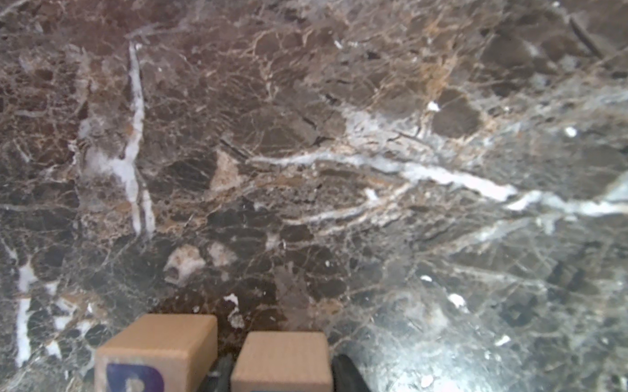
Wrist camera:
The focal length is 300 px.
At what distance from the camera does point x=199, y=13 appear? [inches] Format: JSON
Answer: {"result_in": 4.4}
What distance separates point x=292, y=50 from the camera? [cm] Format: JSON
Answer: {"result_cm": 11.3}
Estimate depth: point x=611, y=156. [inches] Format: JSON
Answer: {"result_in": 4.6}
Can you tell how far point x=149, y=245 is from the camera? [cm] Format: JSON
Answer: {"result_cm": 11.0}
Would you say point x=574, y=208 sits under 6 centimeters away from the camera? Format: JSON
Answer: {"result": false}
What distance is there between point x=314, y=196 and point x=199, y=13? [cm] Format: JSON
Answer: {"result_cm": 7.9}
